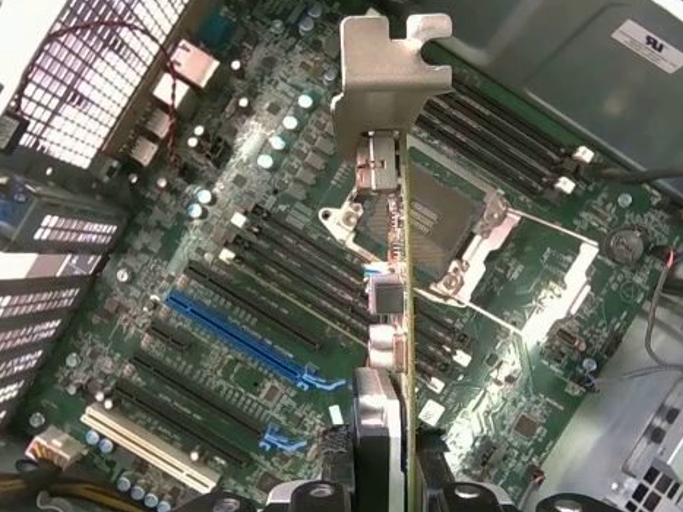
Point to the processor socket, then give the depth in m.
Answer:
(446, 223), 0.338 m

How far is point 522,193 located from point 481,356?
9.9cm

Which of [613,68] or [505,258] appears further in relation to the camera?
[505,258]

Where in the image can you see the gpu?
(397,302)

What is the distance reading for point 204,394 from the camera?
0.34m

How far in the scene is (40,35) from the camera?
18.9 cm

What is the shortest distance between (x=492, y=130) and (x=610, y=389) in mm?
175

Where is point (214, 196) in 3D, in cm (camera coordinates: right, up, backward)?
(-7.4, 3.4, -33.7)

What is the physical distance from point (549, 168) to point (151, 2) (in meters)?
0.23

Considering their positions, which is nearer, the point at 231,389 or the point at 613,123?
the point at 613,123

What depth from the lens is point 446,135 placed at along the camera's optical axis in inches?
13.35

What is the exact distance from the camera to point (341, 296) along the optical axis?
33.6cm

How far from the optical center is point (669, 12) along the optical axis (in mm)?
196

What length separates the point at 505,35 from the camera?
296 mm

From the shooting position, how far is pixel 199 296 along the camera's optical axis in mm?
336

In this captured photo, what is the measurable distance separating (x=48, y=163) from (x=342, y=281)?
0.16 meters

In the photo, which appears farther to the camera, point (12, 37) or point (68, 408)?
point (68, 408)

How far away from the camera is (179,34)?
0.31 metres

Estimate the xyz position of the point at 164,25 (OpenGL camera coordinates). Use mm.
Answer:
(-89, 116, -295)
